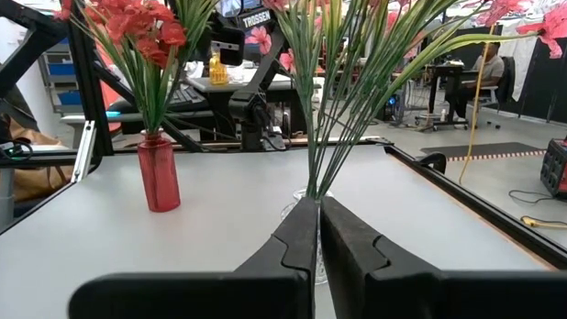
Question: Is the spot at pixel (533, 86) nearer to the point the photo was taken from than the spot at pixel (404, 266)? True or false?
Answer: false

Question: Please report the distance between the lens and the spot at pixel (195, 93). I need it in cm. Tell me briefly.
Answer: 105.3cm or so.

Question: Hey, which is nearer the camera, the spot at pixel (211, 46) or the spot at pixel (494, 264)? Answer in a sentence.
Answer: The closer one is the spot at pixel (494, 264).

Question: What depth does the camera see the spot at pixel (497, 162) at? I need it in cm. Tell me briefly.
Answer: 355.3cm from the camera.

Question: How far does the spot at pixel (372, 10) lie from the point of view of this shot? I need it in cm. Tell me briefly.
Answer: Maybe 27.0cm.

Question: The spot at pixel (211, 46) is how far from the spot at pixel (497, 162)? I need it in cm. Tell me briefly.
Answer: About 408.4cm, straight-line.

